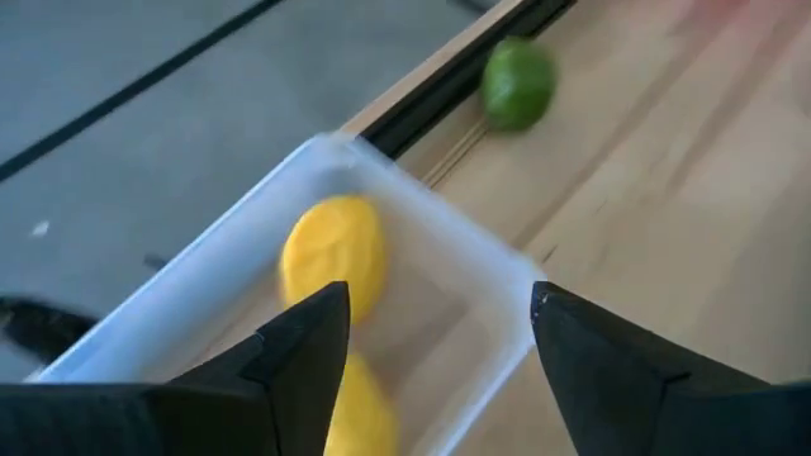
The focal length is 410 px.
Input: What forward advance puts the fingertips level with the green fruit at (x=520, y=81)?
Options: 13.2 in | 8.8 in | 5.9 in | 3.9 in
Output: 5.9 in
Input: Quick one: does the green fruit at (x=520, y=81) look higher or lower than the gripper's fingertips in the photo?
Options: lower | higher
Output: higher
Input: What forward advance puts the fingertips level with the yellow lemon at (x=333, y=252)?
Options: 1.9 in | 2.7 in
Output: 2.7 in
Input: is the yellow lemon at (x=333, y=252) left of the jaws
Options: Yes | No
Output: Yes
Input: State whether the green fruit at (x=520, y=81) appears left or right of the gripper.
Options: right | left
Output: right
